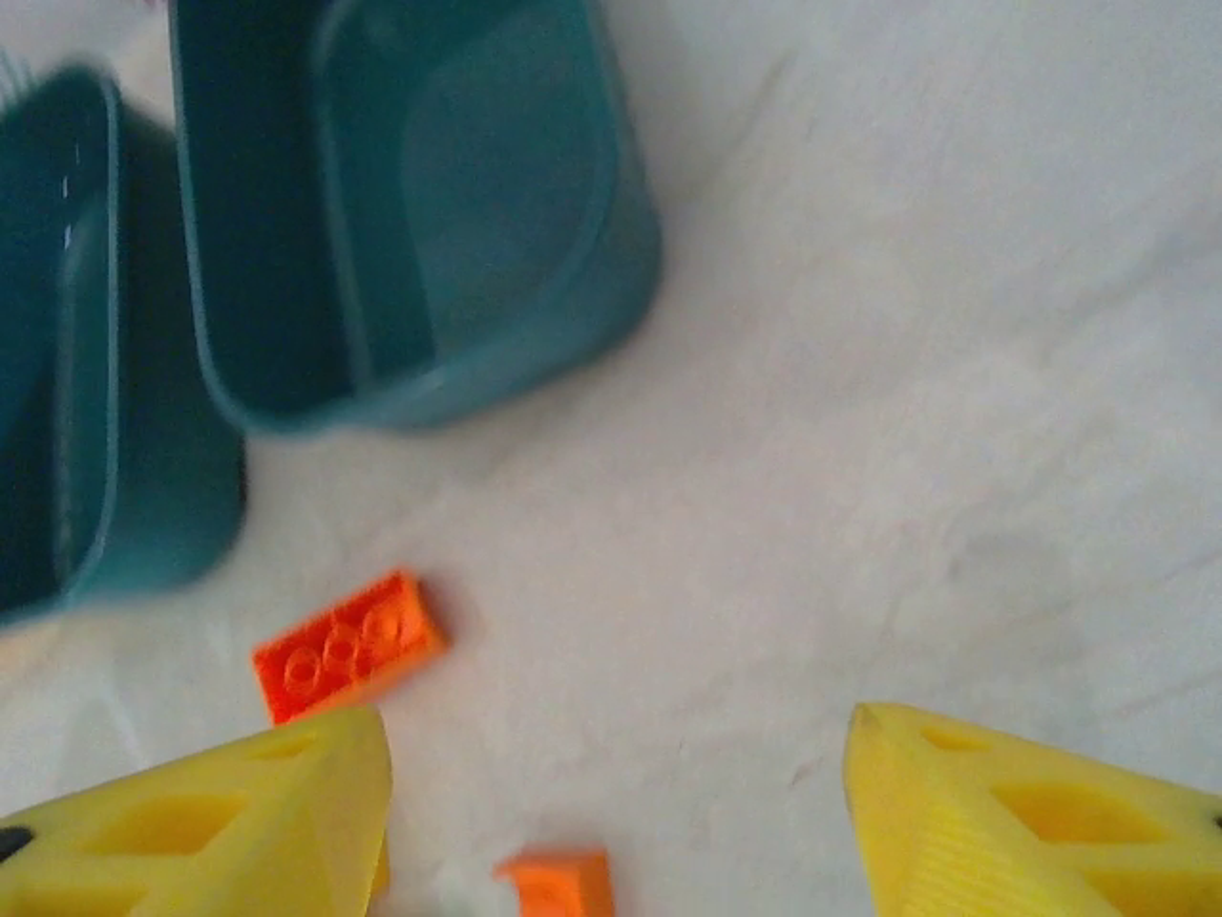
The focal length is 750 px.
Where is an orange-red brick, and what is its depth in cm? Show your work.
Location: (350, 646)
Endpoints: (324, 609), (373, 698)
Size in the image = sqrt((373 - 324)^2 + (698 - 609)^2) = 102 px
True size: about 3.6 cm
Depth = focal length * true size / size in the image = 750 * 3.6 / 102 = 26.5 cm
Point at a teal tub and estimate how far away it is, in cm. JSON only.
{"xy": [440, 392], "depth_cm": 22.7}
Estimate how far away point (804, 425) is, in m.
0.224
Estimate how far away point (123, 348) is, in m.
0.279
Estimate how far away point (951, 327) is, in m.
0.209
